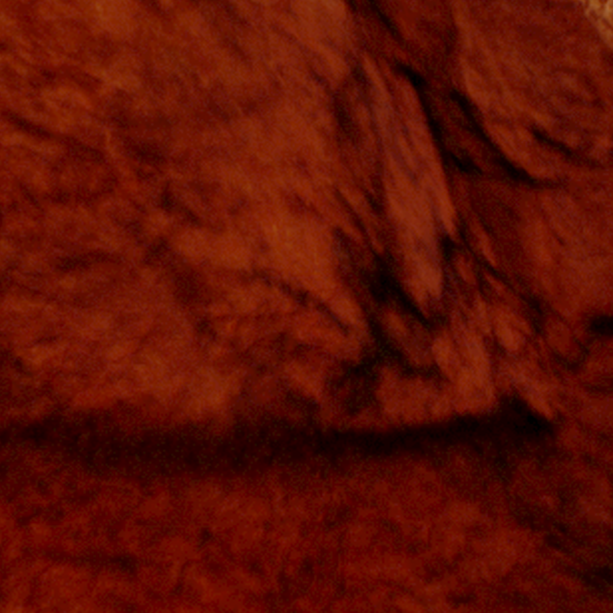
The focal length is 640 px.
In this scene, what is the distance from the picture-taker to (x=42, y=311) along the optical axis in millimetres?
1394

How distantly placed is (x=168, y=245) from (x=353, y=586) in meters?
1.20

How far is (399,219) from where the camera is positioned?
2259mm

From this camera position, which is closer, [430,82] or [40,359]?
[40,359]

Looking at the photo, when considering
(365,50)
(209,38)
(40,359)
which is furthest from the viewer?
(365,50)

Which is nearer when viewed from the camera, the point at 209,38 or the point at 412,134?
the point at 209,38

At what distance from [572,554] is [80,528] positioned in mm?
2047

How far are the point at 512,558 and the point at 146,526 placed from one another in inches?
60.5

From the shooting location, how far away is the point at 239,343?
64.8 inches

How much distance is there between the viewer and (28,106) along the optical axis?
4.69ft

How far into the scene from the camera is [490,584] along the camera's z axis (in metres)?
2.27

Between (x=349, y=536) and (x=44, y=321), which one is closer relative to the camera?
(x=44, y=321)

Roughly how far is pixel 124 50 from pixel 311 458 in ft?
3.77

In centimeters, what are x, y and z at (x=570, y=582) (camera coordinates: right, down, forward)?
(108, 114, 247)

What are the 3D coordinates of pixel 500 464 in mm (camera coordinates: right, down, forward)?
(736, 611, 2357)

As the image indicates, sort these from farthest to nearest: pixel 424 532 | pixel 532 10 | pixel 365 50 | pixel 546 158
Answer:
pixel 532 10 > pixel 546 158 > pixel 365 50 > pixel 424 532

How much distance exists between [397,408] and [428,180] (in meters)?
0.98

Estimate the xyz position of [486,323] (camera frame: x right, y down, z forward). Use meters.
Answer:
(0.71, 0.08, 2.53)

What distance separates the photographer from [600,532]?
8.68 ft

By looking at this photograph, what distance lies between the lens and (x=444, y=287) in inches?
93.1

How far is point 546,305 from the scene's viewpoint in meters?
2.92

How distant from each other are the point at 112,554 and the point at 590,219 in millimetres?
2714

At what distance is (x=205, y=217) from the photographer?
1.62m
